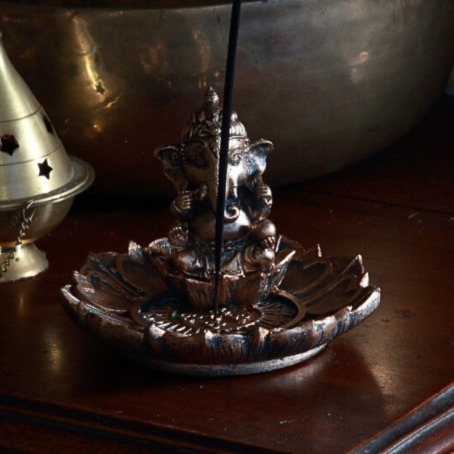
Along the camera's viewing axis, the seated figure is 54.3 centimetres out.
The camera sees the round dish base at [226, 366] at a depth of 52.7 centimetres.
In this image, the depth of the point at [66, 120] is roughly 69.1 centimetres.
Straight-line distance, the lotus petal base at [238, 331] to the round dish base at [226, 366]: 1.5 centimetres.
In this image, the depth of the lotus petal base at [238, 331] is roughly 53.7 centimetres.
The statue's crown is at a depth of 53.2 centimetres.
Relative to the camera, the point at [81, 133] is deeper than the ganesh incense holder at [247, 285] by 14.4 centimetres.
